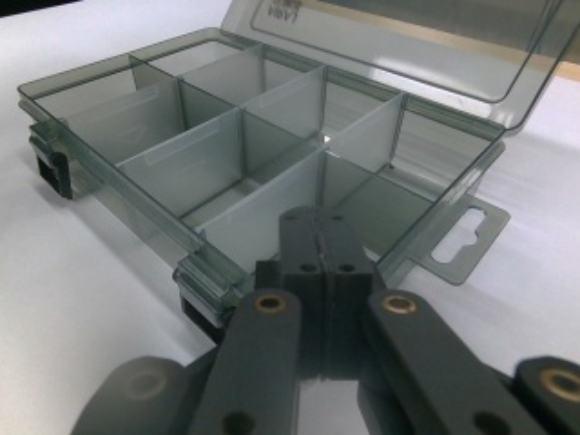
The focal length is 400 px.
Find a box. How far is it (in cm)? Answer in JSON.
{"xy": [338, 104], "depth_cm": 22.0}
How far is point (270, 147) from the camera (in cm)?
17.7
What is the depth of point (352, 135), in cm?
17.0
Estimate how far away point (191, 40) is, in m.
0.257
